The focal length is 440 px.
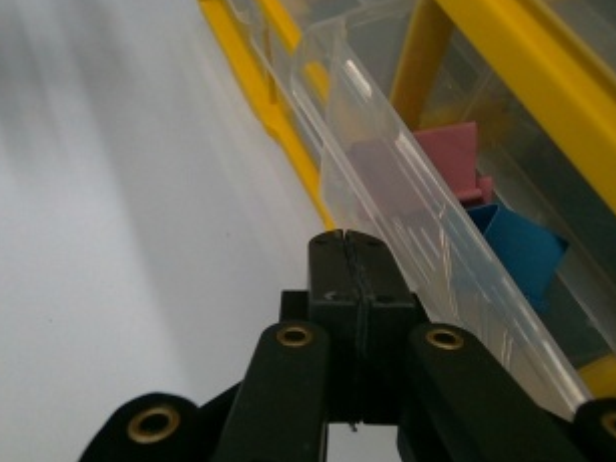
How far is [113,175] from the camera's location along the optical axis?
32.2 centimetres

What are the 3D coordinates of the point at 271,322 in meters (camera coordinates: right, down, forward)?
(-0.023, 0.058, 0.279)

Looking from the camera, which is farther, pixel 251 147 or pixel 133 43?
pixel 133 43

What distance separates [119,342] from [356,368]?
237mm

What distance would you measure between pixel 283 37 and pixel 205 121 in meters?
0.139

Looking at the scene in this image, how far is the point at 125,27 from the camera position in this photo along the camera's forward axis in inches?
15.03

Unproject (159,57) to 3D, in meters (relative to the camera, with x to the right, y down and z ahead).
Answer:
(-0.126, -0.148, 0.368)

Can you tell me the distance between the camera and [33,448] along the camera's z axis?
0.250m

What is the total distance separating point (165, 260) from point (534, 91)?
0.840ft

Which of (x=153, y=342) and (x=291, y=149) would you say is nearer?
(x=153, y=342)

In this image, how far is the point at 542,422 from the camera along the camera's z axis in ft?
0.177

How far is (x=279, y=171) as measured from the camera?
0.322 metres

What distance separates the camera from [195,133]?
33.7cm

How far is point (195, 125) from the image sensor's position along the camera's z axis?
1.116 feet

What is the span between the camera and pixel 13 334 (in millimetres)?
275

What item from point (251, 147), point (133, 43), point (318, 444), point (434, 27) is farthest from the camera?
point (133, 43)

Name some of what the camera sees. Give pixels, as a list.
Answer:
- drawer (398, 193)

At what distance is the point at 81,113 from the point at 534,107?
0.349m
